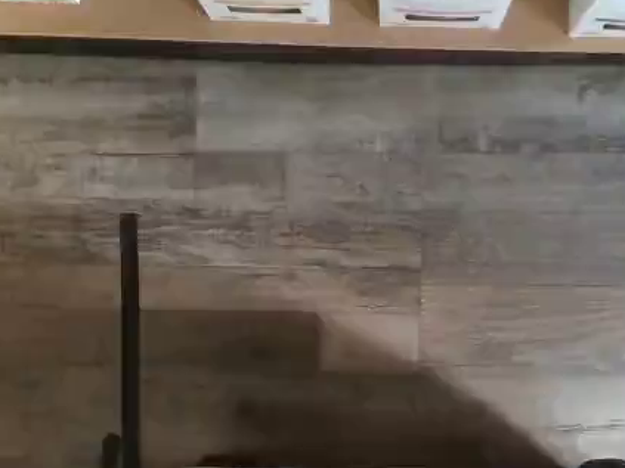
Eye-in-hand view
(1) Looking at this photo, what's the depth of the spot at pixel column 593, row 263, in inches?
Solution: 37.0 in
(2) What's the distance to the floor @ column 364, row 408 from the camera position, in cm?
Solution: 94.7 cm
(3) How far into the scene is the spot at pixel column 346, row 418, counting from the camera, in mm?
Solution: 948 mm
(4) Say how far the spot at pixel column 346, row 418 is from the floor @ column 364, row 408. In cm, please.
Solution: 2.2 cm
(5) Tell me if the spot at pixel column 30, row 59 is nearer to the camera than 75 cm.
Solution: No
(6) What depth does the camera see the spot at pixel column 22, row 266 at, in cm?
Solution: 99.1 cm
